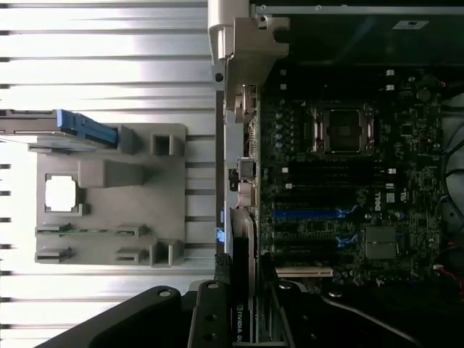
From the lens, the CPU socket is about 400 mm away.
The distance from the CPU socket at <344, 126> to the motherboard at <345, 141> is 21 mm.
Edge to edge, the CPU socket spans 85 mm.
